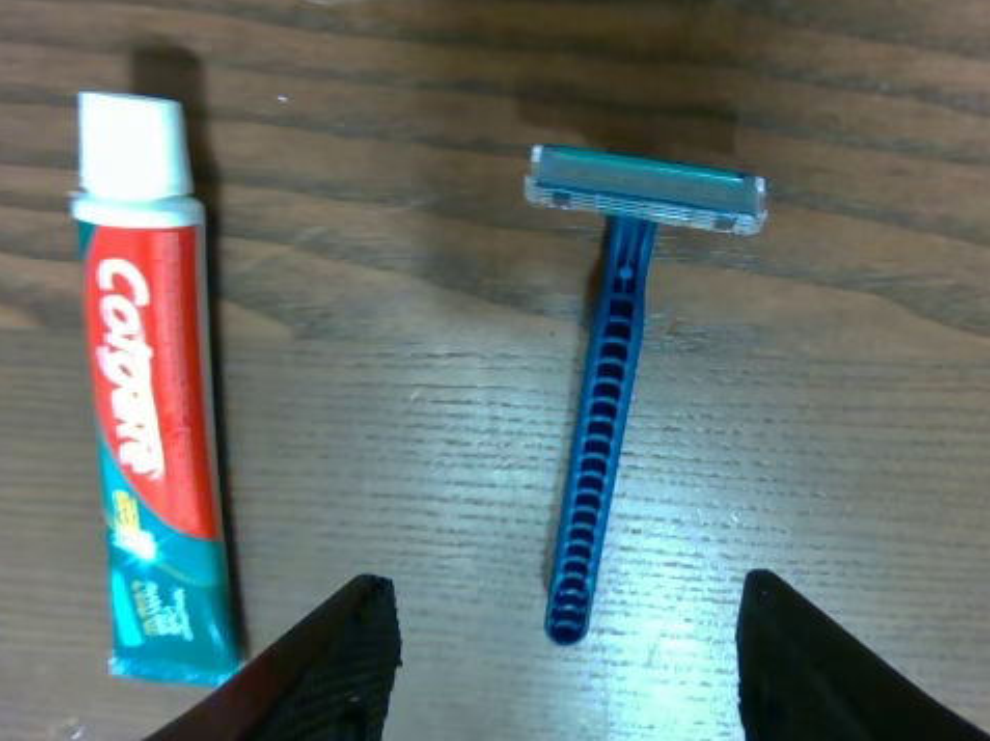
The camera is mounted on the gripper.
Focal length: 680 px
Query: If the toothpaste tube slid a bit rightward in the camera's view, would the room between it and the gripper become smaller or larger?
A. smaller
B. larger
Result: A.
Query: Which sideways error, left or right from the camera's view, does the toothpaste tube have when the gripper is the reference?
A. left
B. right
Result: A.
